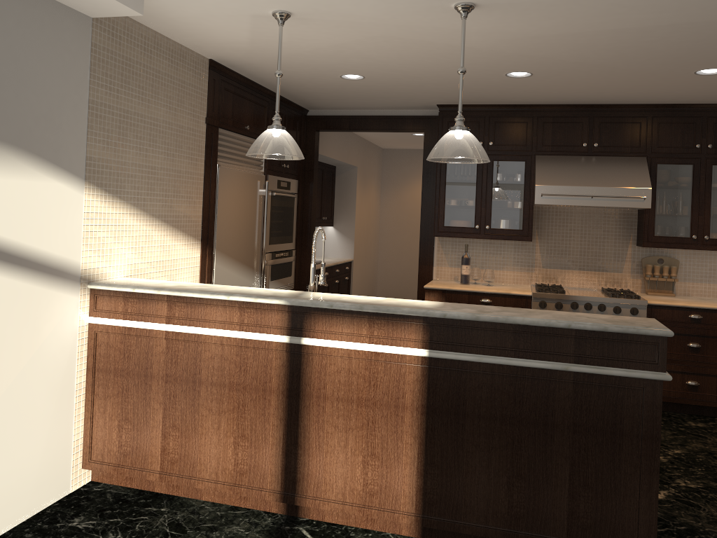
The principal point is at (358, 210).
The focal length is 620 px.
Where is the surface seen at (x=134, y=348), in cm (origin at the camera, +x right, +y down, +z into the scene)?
(-118, 72, 325)

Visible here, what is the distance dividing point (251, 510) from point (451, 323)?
1.43 meters

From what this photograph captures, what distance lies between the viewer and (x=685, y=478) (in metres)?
3.75

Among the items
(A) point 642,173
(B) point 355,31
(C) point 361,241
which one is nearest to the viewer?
(B) point 355,31

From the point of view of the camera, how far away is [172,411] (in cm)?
319

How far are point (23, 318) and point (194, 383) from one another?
86cm

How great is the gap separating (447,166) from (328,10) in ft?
9.29

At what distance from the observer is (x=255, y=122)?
5.31 meters

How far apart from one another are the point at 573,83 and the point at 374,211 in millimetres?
5121

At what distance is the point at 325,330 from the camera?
2.98m

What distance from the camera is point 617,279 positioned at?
18.8 feet

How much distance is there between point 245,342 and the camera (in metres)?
3.08

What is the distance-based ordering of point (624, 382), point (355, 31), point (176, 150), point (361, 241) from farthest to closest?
point (361, 241)
point (176, 150)
point (355, 31)
point (624, 382)

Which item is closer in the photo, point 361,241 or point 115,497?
point 115,497

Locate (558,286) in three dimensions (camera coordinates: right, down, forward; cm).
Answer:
(183, 70, 565)

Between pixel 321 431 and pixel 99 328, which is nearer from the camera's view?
pixel 321 431

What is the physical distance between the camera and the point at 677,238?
533 centimetres

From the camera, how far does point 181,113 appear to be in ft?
13.5

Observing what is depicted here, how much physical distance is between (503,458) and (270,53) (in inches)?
115

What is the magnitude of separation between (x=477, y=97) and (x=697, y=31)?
2206mm

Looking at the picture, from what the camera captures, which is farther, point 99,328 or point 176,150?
point 176,150

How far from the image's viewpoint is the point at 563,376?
2.70 meters

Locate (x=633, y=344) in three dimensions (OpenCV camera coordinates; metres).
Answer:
(1.17, 0.57, 2.64)
